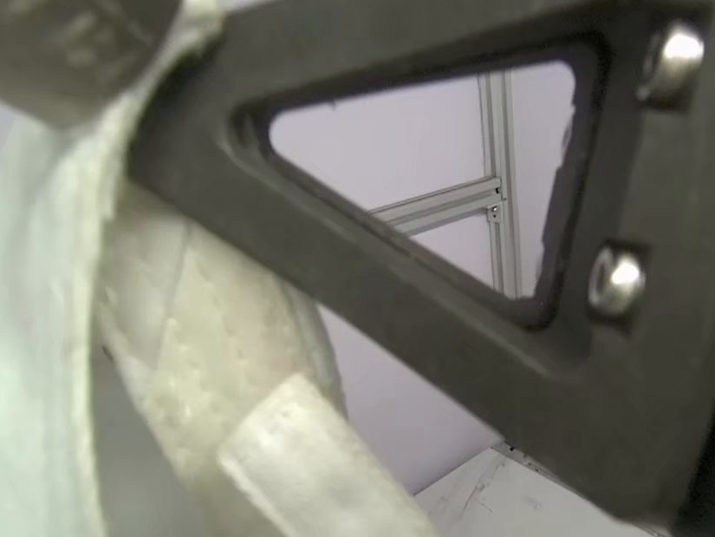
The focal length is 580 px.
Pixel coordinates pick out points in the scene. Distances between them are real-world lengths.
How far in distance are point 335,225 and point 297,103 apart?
0.015 metres

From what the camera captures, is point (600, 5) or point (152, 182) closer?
point (600, 5)

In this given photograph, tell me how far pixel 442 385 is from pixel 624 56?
0.129ft

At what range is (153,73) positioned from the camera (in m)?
0.075

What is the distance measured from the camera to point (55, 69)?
7.0 centimetres

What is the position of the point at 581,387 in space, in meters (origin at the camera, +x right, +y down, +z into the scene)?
(0.025, 0.012, 0.061)

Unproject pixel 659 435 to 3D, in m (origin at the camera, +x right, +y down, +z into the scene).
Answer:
(0.032, 0.016, 0.056)

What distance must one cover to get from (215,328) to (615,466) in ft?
0.188

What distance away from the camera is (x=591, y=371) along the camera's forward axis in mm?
60

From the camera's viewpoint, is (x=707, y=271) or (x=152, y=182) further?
(x=152, y=182)

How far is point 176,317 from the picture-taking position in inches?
3.41

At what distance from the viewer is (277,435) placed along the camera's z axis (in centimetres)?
8.7

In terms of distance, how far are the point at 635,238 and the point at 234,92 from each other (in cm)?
4.9

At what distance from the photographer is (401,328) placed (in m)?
0.071

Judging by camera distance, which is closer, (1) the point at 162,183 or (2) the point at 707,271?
(2) the point at 707,271

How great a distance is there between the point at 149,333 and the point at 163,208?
0.016 metres

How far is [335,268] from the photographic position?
0.074m

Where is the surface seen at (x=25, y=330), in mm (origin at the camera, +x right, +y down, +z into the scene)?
(-45, 9, 87)

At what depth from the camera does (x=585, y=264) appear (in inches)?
2.51

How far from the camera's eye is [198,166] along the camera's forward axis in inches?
3.08
